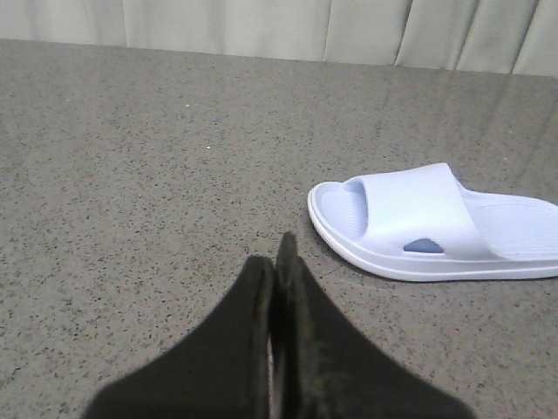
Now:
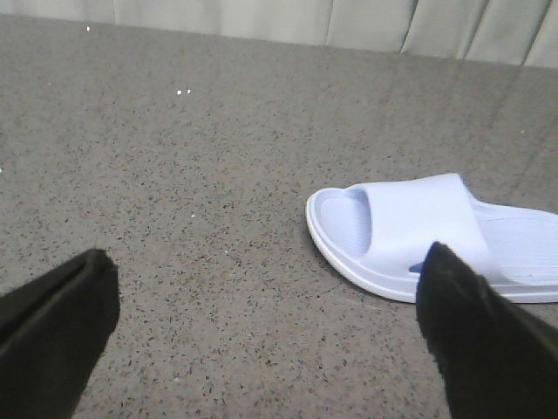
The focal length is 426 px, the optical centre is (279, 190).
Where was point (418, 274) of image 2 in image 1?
[412, 253]
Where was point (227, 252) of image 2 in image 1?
[235, 242]
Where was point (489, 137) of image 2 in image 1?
[479, 137]
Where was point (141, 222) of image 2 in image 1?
[156, 217]
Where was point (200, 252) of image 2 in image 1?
[211, 242]
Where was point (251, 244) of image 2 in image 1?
[258, 234]
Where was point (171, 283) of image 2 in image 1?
[185, 268]
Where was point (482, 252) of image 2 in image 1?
[471, 232]
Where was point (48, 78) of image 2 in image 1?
[66, 95]
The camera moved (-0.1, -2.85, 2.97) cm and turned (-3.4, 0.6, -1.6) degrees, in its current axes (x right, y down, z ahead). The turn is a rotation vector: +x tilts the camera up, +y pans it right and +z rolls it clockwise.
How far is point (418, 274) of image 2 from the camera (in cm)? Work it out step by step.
In image 1: (412, 253)
Lens distortion: small
Without the rotation = (412, 253) rotated by (3.4, -0.6, 1.6) degrees = (405, 231)
Disparity in y = 231 − 274 = -43 px
Pixels from centre = 231 − 190 = 41 px
Depth = (focal length × move down − pixels from centre × move ahead) ÷ disparity = (426 × (-2.85) − 41 × 2.97) ÷ (-43) = (-1214.1 − 121.77) ÷ (-43) = -1335.87 ÷ (-43) = 31.1 cm
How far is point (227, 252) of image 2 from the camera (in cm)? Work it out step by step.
In image 1: (235, 242)
Lens distortion: small
Without the rotation = (235, 242) rotated by (3.4, -0.6, 1.6) degrees = (230, 215)
Disparity in y = 215 − 252 = -37 px
Pixels from centre = 215 − 190 = 25 px
Depth = (focal length × move down − pixels from centre × move ahead) ÷ disparity = (426 × (-2.85) − 25 × 2.97) ÷ (-37) = (-1214.1 − 74.25) ÷ (-37) = -1288.35 ÷ (-37) = 34.8 cm
